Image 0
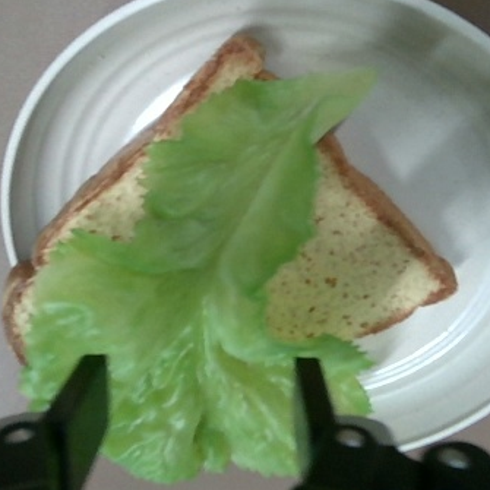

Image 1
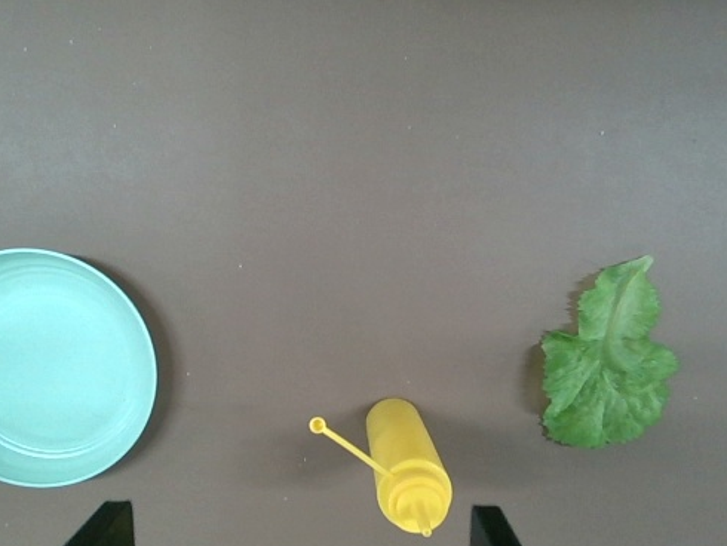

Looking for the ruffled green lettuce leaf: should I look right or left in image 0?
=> left
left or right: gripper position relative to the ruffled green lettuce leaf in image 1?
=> left
